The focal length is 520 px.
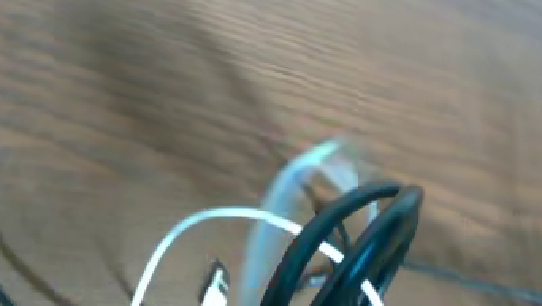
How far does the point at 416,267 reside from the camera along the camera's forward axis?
13.76 inches

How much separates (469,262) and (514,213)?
66 millimetres

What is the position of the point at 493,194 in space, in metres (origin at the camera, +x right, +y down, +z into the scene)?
(0.173, 0.033, 0.402)

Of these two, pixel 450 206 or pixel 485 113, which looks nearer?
pixel 450 206

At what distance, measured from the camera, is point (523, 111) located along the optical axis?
0.446 meters

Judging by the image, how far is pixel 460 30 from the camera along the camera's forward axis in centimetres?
44.2

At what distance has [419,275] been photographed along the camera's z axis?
1.145 feet

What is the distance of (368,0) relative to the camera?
0.405 m

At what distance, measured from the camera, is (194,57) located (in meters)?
0.326

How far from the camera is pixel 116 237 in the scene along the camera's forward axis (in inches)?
10.71

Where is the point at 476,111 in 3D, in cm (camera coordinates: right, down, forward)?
(16.5, -3.3, 42.1)

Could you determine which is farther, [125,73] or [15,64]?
[125,73]

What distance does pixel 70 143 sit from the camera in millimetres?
277

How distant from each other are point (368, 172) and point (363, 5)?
13.3cm

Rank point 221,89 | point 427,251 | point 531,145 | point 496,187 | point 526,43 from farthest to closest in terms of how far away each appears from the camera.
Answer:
point 526,43
point 531,145
point 496,187
point 427,251
point 221,89

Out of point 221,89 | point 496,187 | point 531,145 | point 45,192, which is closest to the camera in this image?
point 45,192

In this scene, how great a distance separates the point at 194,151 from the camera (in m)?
0.306

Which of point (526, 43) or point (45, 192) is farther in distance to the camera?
point (526, 43)

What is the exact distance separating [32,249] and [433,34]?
0.337 meters

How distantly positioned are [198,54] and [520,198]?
10.93 inches

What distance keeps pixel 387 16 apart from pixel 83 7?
0.226m

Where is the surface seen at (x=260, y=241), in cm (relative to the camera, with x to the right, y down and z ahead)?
(-0.6, 5.4, 30.7)

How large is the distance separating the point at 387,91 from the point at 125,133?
196mm
